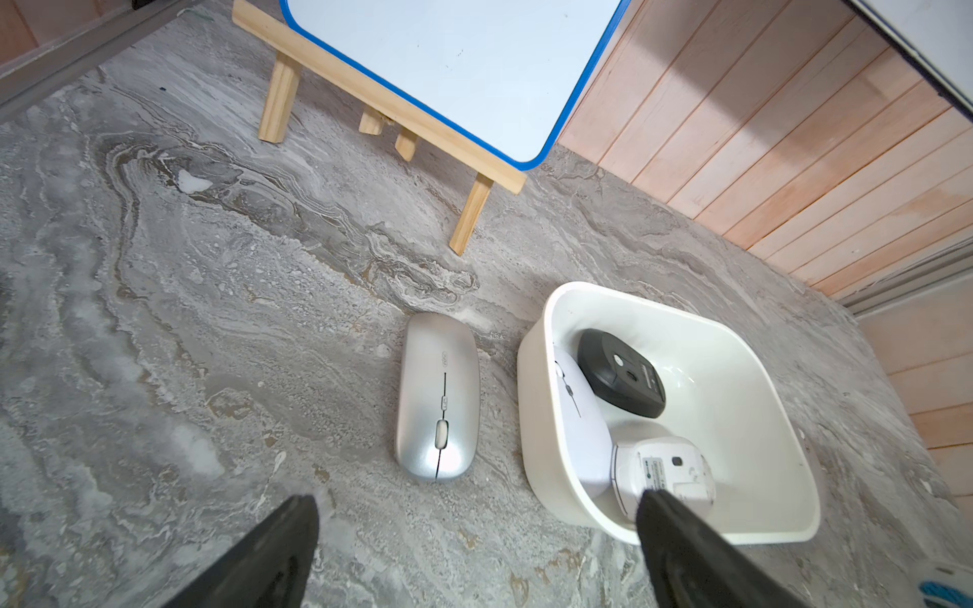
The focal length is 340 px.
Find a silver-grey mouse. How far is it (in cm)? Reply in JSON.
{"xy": [437, 431], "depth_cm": 21.2}
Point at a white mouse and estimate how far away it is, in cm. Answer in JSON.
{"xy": [586, 429], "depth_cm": 25.2}
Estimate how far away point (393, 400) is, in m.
0.231
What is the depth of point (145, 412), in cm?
17.7
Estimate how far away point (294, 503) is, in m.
0.087
